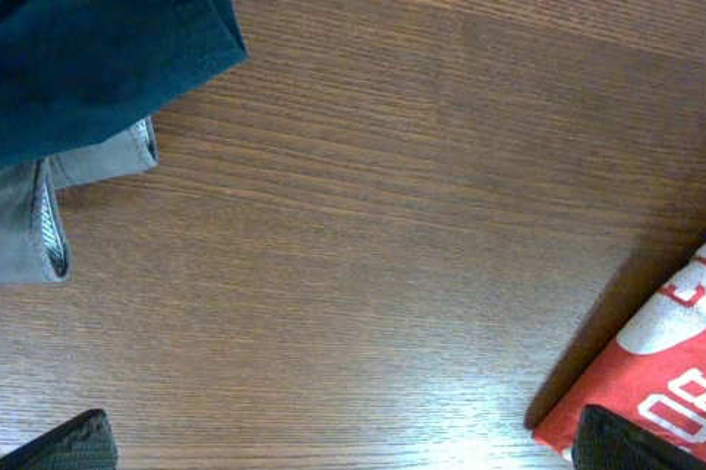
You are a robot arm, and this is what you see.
To touch the fabric at pixel x=19, y=78, the robot must shift its gripper 10.3 cm to the left, 6.0 cm up and 8.9 cm forward.
